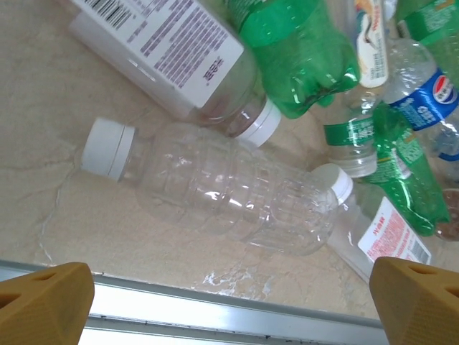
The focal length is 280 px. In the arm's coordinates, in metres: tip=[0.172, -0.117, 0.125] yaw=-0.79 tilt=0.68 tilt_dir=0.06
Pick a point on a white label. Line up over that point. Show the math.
White label: at (176, 37)
Where the gripper would land: (150, 225)
Offset right in the picture ≈ 0.002 m
Offset up in the picture ≈ 0.115 m
Picture right, in the arm's axes = (cos(yaw), sin(yaw)) = (cos(-0.79), sin(-0.79)) = (0.704, -0.710)
Picture up, in the arm's axes = (-sin(yaw), cos(yaw)) = (0.710, 0.704)
Move = offset right × picture right + offset up × picture up = 0.002 × (0.704, -0.710) + 0.115 × (0.710, 0.704) = (0.083, 0.080) m
New position = tip + move = (0.172, -0.117) + (0.083, 0.080) = (0.255, -0.037) m
Length of the move = √(0.083² + 0.080²) = 0.115 m
Lined up already (within 0.02 m)? 0.115 ≥ 0.02, so no
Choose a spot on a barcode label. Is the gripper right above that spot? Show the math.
Barcode label: at (112, 11)
Where the gripper would land: (150, 225)
Offset right in the picture ≈ -0.033 m
Offset up in the picture ≈ 0.120 m
Picture right, in the arm's axes = (cos(yaw), sin(yaw)) = (cos(-0.79), sin(-0.79)) = (0.704, -0.710)
Picture up, in the arm's axes = (-sin(yaw), cos(yaw)) = (0.710, 0.704)
Move = offset right × picture right + offset up × picture up = -0.033 × (0.704, -0.710) + 0.120 × (0.710, 0.704) = (0.062, 0.108) m
New position = tip + move = (0.172, -0.117) + (0.062, 0.108) = (0.234, -0.009) m
Length of the move = √(0.062² + 0.108²) = 0.125 m
Lined up (within 0.02 m)? 0.125 ≥ 0.02, so no
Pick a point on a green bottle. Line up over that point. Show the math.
Green bottle: at (306, 60)
Where the gripper would land: (150, 225)
Offset right in the picture ≈ 0.076 m
Offset up in the picture ≈ 0.105 m
Picture right, in the arm's axes = (cos(yaw), sin(yaw)) = (cos(-0.79), sin(-0.79)) = (0.704, -0.710)
Picture up, in the arm's axes = (-sin(yaw), cos(yaw)) = (0.710, 0.704)
Move = offset right × picture right + offset up × picture up = 0.076 × (0.704, -0.710) + 0.105 × (0.710, 0.704) = (0.128, 0.020) m
New position = tip + move = (0.172, -0.117) + (0.128, 0.020) = (0.300, -0.097) m
Length of the move = √(0.128² + 0.020²) = 0.130 m
Lined up already (within 0.02 m)? 0.130 ≥ 0.02, so no
